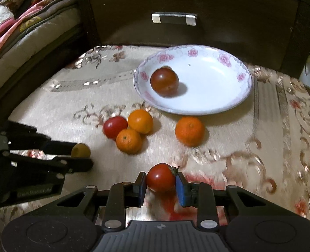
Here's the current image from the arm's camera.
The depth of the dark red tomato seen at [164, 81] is 0.222 meters.
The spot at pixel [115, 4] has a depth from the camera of 0.294 meters.
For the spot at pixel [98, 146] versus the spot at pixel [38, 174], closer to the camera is the spot at pixel [38, 174].
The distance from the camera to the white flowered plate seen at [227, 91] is 0.231 meters.
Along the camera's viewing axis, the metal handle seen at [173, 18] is 0.262 meters out.
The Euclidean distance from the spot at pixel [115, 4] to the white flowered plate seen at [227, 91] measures 0.315 meters.
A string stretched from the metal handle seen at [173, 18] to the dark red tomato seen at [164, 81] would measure 0.152 meters.
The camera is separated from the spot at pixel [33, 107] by 0.290 meters.
